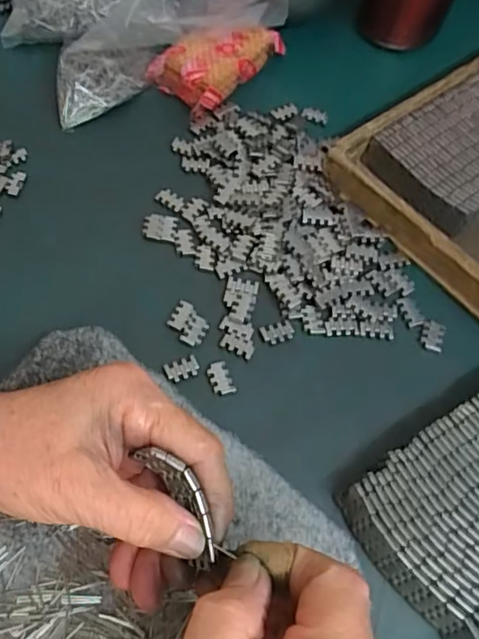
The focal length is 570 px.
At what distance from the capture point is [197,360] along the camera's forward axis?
1.097ft

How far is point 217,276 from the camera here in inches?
14.67

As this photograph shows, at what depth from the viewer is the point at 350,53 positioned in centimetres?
51.5

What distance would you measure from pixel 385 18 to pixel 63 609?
0.49 m

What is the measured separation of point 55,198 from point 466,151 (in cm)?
28.1

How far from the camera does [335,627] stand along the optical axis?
0.578 ft

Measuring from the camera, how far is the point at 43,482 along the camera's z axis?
0.645ft

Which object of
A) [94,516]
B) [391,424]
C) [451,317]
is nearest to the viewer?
[94,516]

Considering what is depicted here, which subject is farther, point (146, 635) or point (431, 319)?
point (431, 319)

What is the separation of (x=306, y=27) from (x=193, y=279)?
0.877ft

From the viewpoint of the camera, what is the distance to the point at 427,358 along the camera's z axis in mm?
365

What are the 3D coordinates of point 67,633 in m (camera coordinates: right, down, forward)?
(-0.080, 0.146, 0.241)

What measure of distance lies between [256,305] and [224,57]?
0.670 feet

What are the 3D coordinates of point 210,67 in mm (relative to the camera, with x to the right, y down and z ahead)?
(-25, -182, 437)

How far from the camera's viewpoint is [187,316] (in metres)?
0.35

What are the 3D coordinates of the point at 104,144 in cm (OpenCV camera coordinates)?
(-10.3, -12.9, 42.7)

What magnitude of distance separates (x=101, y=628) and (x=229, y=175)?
0.975 feet

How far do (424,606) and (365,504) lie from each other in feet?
0.17

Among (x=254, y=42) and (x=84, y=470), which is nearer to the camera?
(x=84, y=470)

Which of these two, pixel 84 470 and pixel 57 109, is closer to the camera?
pixel 84 470

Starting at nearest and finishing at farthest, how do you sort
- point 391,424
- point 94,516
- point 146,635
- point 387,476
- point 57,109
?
point 94,516 → point 146,635 → point 387,476 → point 391,424 → point 57,109

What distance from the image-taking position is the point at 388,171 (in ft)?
1.40

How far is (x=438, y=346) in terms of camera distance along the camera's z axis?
14.48 inches
